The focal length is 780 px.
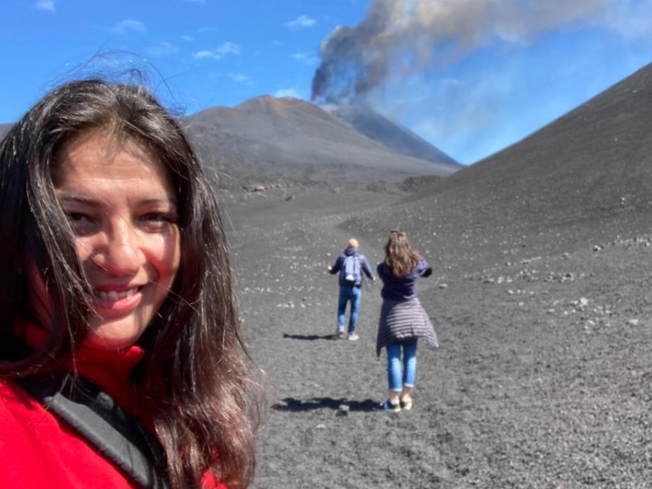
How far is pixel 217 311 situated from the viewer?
1.78 m

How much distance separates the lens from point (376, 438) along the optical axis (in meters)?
6.91

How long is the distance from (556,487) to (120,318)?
4.36 meters

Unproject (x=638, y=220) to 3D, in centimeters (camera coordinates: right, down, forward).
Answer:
(980, -76, 2426)

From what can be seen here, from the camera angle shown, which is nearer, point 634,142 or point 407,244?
point 407,244

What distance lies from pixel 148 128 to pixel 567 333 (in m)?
9.36

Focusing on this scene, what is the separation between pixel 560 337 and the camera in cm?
997

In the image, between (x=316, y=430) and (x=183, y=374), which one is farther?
(x=316, y=430)

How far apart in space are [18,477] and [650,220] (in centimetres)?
2487

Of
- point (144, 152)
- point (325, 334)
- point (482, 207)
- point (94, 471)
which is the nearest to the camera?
point (94, 471)

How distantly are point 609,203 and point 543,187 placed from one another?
5236 millimetres

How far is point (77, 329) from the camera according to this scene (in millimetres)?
1365

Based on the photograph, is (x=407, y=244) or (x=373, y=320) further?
(x=373, y=320)

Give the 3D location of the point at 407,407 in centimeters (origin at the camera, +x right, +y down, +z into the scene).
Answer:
(81, 163, 774)

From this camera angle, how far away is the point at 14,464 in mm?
1151

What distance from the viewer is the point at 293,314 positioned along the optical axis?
53.7 feet

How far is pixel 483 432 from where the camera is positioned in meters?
6.54

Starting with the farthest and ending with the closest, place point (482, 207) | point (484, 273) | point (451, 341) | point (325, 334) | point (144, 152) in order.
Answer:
point (482, 207)
point (484, 273)
point (325, 334)
point (451, 341)
point (144, 152)

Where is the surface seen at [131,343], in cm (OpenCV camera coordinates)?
(-38, 19, 151)

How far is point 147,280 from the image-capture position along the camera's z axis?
154 centimetres

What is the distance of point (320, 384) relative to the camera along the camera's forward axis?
9.50m

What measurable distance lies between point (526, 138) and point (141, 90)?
45.6m

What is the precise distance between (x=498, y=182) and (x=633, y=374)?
95.3 ft
